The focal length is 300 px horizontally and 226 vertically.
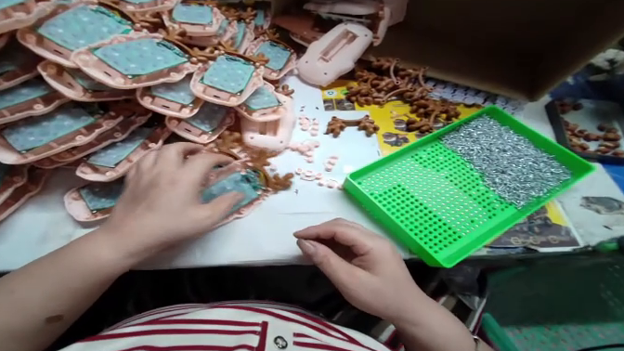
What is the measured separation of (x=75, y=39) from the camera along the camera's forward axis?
0.25m

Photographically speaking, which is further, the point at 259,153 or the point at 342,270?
the point at 259,153

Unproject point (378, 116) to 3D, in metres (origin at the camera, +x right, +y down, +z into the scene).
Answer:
(0.091, -0.109, 0.424)

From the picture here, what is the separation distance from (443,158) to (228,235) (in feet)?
0.92

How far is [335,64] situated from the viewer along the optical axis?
419mm

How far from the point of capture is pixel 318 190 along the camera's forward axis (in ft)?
1.15

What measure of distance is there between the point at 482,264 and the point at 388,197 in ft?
0.76

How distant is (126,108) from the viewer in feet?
0.94

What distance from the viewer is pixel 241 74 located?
329 millimetres

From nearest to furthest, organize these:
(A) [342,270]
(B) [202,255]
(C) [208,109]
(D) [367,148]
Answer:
(A) [342,270], (B) [202,255], (C) [208,109], (D) [367,148]

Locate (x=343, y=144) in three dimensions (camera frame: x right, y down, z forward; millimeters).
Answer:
(39, -53, 388)

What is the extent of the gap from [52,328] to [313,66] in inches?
17.90

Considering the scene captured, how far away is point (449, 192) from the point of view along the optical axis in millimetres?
356

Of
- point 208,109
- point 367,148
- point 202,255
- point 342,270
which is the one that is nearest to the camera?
point 342,270

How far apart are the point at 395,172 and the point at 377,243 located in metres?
0.15

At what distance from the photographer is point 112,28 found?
27.4 cm

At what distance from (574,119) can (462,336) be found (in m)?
0.42

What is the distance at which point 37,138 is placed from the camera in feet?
0.82

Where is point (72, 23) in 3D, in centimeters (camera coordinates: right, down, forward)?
(-21.8, -18.4, 25.2)

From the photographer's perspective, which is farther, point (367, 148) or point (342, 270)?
point (367, 148)

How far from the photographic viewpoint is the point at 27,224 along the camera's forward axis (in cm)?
29.2

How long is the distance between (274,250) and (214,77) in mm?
246

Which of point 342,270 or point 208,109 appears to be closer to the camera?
point 342,270
